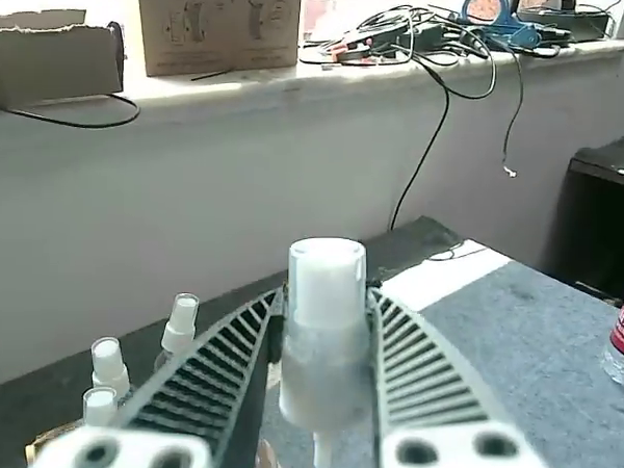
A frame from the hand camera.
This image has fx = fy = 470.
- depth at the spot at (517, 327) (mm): 556
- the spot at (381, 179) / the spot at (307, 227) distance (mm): 146
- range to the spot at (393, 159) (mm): 703
